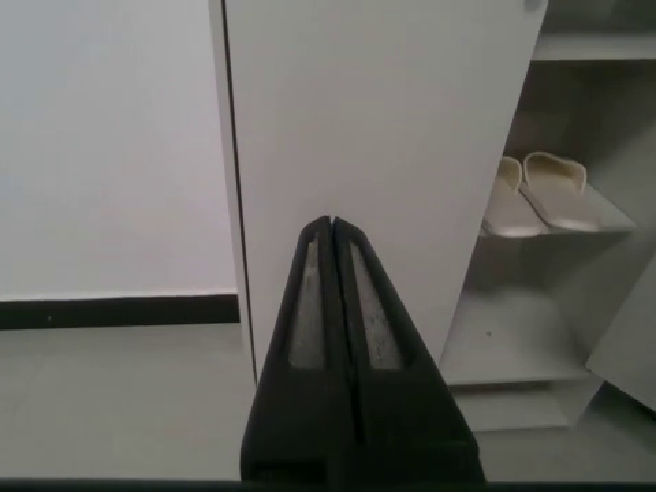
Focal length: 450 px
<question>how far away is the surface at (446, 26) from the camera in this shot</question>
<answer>The depth is 12.6 inches.</answer>
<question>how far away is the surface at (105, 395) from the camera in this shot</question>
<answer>The depth is 26.6 inches.</answer>
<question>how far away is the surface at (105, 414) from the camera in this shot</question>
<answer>The depth is 25.7 inches.</answer>
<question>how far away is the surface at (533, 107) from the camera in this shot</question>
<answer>The depth is 25.1 inches.</answer>
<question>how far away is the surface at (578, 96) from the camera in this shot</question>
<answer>The depth is 24.7 inches.</answer>
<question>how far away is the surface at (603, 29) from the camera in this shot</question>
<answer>The depth is 19.3 inches.</answer>
